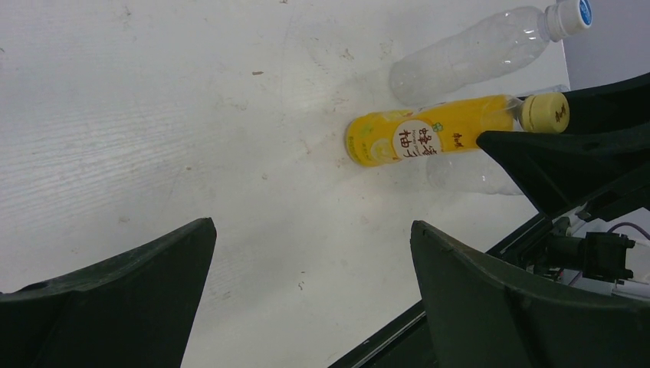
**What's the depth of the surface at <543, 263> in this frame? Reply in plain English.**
Depth: 63.9 centimeters.

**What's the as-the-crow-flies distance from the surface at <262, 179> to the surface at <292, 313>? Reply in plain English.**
Straight line: 15.4 centimeters.

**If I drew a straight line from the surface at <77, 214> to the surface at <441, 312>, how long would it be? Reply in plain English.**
Somewhere around 29.1 centimeters.

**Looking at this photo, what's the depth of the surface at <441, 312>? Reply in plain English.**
11.0 centimeters or so.

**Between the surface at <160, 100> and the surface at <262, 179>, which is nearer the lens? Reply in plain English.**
The surface at <160, 100> sits closer.

